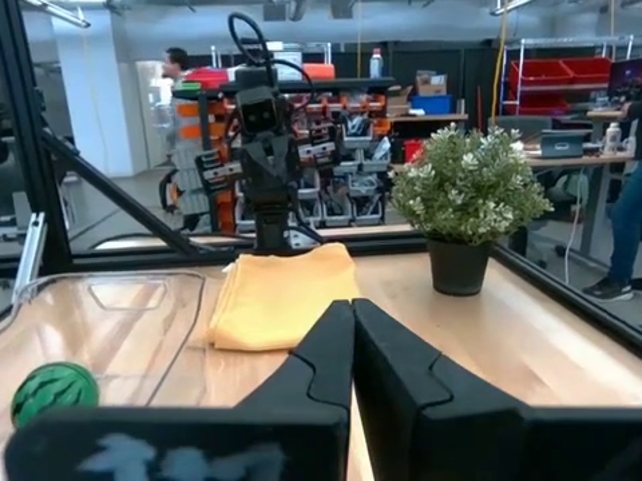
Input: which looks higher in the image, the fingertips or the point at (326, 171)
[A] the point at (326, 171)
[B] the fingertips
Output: A
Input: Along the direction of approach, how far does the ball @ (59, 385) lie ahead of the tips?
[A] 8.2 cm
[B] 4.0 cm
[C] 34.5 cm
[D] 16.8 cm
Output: D
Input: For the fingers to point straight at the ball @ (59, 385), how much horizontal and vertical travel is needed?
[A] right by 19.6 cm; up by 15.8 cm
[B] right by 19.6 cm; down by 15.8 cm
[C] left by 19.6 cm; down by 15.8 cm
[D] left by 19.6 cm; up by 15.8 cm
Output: C
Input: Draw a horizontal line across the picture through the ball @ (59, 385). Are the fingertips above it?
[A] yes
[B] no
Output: A
